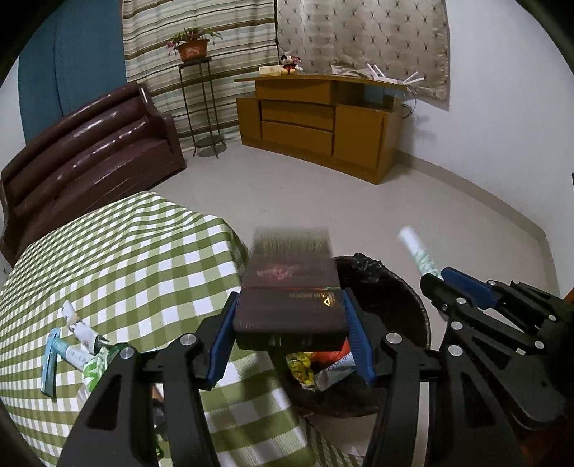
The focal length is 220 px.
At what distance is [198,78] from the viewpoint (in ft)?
4.706

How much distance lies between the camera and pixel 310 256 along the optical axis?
0.428 feet

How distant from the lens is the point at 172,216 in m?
0.277

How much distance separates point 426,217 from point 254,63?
1972 mm

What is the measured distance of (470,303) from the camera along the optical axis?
0.314 feet

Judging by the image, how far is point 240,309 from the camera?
100 millimetres

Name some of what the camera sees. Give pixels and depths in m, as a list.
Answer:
- dark box [290, 294]: 0.108 m
- green-checked table [125, 252]: 0.201 m

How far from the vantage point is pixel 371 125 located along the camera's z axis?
1074mm

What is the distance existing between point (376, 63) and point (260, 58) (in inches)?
43.91

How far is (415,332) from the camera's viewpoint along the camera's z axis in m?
0.246

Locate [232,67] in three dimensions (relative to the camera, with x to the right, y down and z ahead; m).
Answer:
(-0.548, -1.618, 1.542)

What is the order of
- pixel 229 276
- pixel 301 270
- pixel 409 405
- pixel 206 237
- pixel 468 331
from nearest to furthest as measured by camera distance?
1. pixel 409 405
2. pixel 468 331
3. pixel 301 270
4. pixel 229 276
5. pixel 206 237

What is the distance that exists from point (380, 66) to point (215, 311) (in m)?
1.730

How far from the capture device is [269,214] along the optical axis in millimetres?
1178

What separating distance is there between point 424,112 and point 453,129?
0.246m

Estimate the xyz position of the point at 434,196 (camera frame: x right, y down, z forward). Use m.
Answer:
(0.975, -0.300, 1.250)

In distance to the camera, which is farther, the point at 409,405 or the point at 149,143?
the point at 149,143

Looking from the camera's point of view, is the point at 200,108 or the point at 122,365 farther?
the point at 200,108
